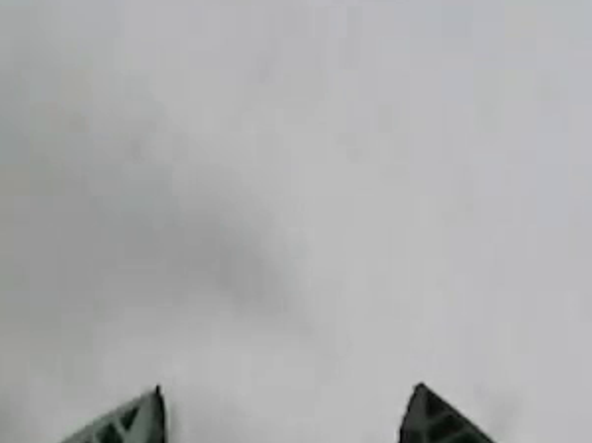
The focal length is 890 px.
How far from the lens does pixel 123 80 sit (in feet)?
0.52

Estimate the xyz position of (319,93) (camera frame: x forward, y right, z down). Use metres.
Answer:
(0.168, 0.004, -0.024)

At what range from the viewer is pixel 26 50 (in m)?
0.16

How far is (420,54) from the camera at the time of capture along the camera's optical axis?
174 millimetres

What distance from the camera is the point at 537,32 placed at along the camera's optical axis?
0.18 meters

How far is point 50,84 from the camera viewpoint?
0.514 feet

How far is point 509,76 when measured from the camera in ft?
0.58

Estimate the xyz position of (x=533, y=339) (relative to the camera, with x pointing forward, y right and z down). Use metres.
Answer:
(0.172, 0.044, 0.022)

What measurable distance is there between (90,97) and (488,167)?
0.08 meters

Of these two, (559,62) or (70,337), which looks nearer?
(70,337)

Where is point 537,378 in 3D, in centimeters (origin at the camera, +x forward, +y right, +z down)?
(17.1, 4.5, 3.0)

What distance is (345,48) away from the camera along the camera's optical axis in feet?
0.56

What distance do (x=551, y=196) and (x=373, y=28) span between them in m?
0.05

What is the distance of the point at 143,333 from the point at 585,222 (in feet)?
0.28

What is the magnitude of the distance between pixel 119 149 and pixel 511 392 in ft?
0.28

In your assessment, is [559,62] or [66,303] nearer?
[66,303]

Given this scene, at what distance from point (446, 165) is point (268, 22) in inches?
1.68

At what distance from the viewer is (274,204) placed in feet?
0.54

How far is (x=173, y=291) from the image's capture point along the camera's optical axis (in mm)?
157

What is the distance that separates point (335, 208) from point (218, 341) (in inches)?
1.29
